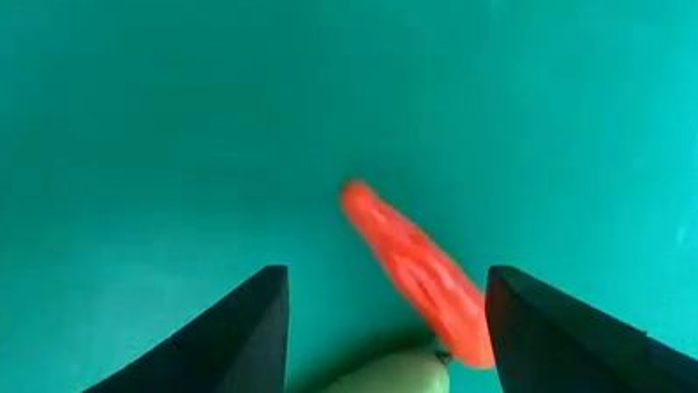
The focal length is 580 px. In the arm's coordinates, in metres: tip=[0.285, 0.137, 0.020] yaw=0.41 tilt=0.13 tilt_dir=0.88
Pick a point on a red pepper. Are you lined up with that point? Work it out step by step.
Red pepper: at (430, 281)
Spot straight below the gripper: (387, 262)
Gap right in the image ≈ 0.009 m
Gap up in the image ≈ -0.004 m
Image right, in the arm's axes = (cos(yaw), sin(yaw)) = (cos(0.41), sin(0.41)) = (0.917, 0.399)
Image up, in the arm's axes = (-sin(yaw), cos(yaw)) = (-0.399, 0.917)
Move = gap right * image right + gap up * image up = 0.009 * (0.917, 0.399) + (-0.004) * (-0.399, 0.917) = (0.010, 0.000) m
New position = tip + move = (0.285, 0.137) + (0.010, 0.000) = (0.295, 0.137) m
Distance to move = sqrt(0.010^2 + 0.000^2) = 0.010 m
Lined up (within 0.02 m)? 0.010 < 0.02, so yes
